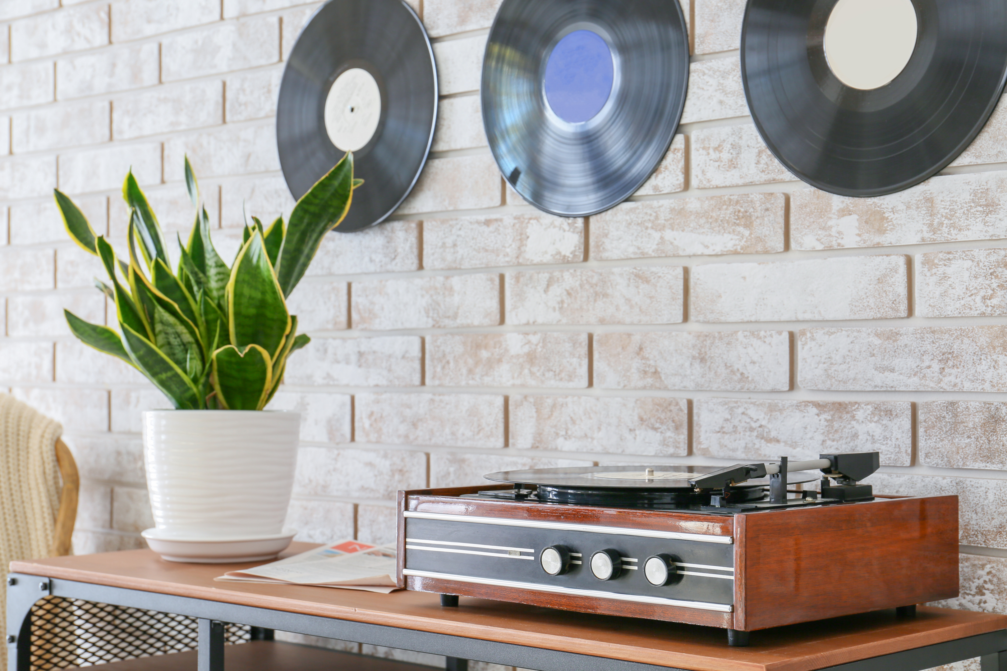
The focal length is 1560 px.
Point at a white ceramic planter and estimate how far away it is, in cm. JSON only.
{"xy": [219, 475], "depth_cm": 179.6}
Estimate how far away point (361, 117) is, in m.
2.063
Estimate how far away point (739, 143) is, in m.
1.734
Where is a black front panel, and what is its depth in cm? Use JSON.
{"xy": [532, 541], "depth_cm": 140.5}
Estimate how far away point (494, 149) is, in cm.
191.3
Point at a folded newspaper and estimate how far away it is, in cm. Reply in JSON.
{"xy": [328, 568], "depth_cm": 169.5}
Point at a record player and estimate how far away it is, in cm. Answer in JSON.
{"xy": [684, 544], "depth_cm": 131.8}
